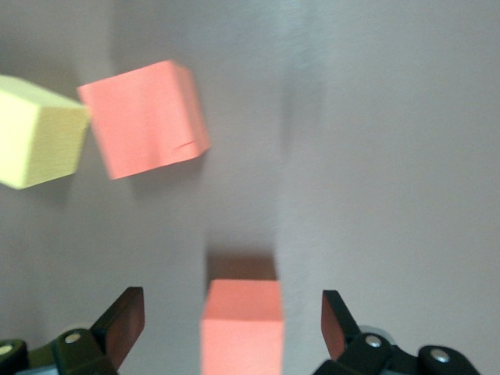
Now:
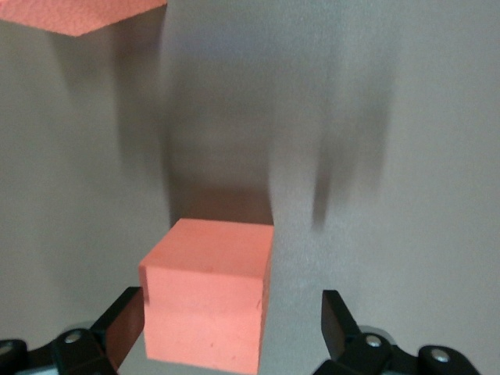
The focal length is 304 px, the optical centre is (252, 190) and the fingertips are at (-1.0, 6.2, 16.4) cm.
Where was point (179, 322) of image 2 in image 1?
[228, 356]
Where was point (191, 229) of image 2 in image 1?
[225, 287]
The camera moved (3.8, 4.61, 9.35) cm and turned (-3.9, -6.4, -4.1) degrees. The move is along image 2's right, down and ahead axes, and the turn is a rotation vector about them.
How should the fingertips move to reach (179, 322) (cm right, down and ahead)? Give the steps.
Same point in image 1: (228, 356)
Lens distortion: small
Corrected for the turn = (228, 356) rotated by (3.9, 6.4, 4.1) degrees = (252, 329)
Parallax in x = 252 - 179 = 73 px
Pixels from centre = 252 - 252 = 0 px
Depth = (focal length × move right - pixels from centre × move ahead) / parallax = (304 × 3.8 - 0 × 9.35) / 73 = (1155.2 - 0) / 73 = 1155.2 / 73 = 15.8 cm
Right of the camera = (x - centre x) × depth / focal length = (179 - 252) × 15.8 / 304 = -3.8 cm
Down from the camera = (y - centre y) × depth / focal length = (322 - 190) × 15.8 / 304 = 6.9 cm
Offset = (right, down, depth) - fingertips = (-3.8, 6.9, 15.8) - (-1.0, 6.2, 16.4) = (-2.8, 0.7, -0.6) cm
Between the fingers? maybe
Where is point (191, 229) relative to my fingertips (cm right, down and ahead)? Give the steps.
Same point in image 1: (225, 287)
Lens distortion: small
Corrected for the turn = (225, 287) rotated by (3.9, 6.4, 4.1) degrees = (253, 263)
Parallax in x = 253 - 191 = 62 px
Pixels from centre = 253 - 252 = 1 px
Depth = (focal length × move right - pixels from centre × move ahead) / parallax = (304 × 3.8 - 1 × 9.35) / 62 = (1155.2 - 9.35) / 62 = 1145.85 / 62 = 18.5 cm
Right of the camera = (x - centre x) × depth / focal length = (191 - 252) × 18.5 / 304 = -3.7 cm
Down from the camera = (y - centre y) × depth / focal length = (229 - 190) × 18.5 / 304 = 2.4 cm
Offset = (right, down, depth) - fingertips = (-3.7, 2.4, 18.5) - (-1.0, 6.2, 16.4) = (-2.7, -3.8, 2.1) cm
Between the fingers? no
